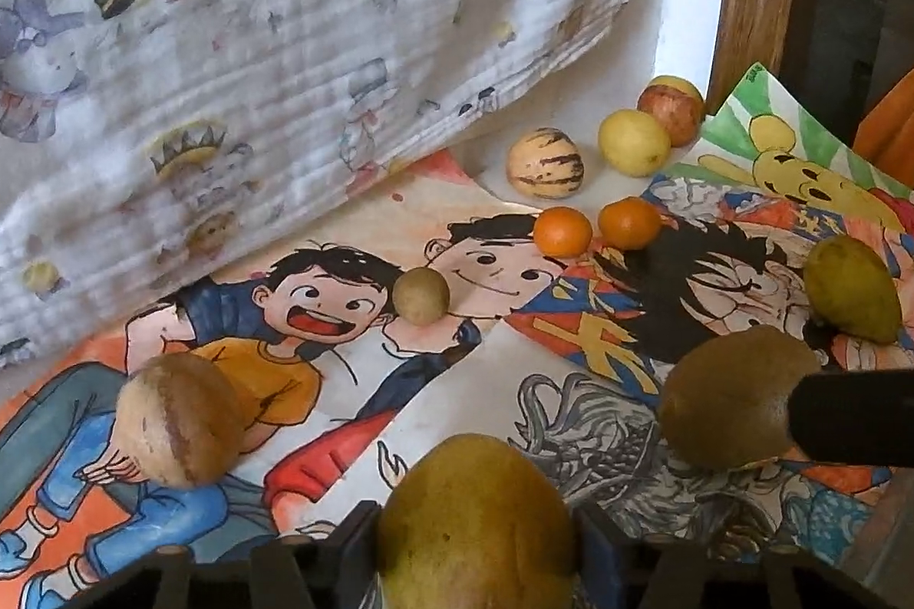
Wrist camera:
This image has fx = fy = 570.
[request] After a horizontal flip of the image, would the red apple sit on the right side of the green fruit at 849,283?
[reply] yes
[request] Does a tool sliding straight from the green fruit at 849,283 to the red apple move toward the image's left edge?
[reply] yes
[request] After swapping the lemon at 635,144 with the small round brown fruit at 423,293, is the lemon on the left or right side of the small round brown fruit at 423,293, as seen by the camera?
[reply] left
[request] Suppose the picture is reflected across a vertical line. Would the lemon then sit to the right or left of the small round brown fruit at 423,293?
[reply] left
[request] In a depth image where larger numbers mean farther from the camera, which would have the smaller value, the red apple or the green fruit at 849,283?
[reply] the green fruit
